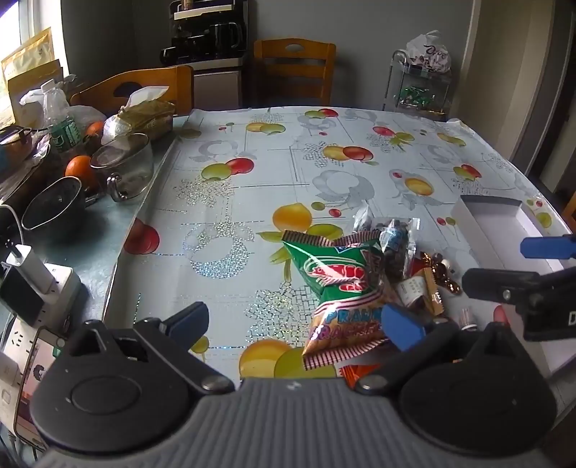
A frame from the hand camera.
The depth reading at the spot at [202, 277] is 28.7 centimeters.
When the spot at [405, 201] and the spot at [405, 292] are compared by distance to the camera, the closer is the spot at [405, 292].
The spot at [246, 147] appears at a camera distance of 49.5 centimeters.
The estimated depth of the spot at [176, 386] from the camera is 5.4 centimeters.
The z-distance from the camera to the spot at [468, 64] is 120.0 centimeters.
